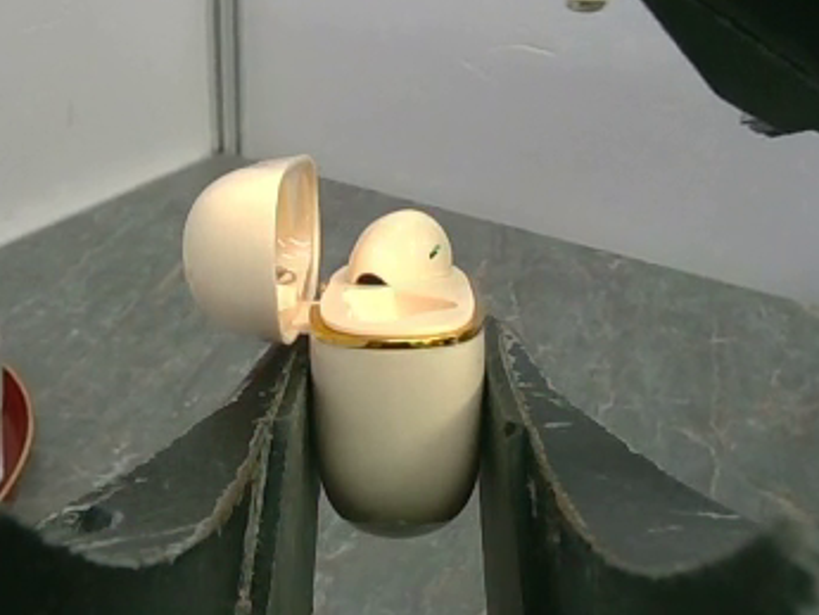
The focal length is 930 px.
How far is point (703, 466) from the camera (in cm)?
58.6
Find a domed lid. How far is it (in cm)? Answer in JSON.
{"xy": [255, 224], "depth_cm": 11.1}
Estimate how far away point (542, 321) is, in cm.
74.5
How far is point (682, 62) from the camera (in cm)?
81.7
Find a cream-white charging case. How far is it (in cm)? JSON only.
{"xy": [392, 326], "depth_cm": 10.9}
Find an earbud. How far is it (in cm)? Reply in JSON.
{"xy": [404, 250], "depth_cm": 11.8}
